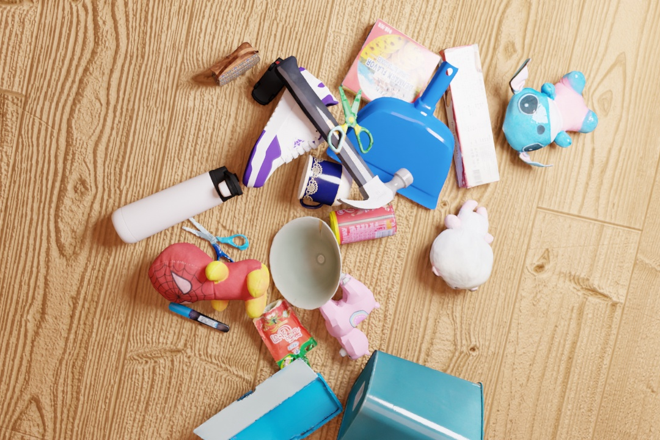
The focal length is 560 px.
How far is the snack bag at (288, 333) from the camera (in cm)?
109.8
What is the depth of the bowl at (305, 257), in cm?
106.9
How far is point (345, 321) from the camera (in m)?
1.06
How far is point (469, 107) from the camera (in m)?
1.09
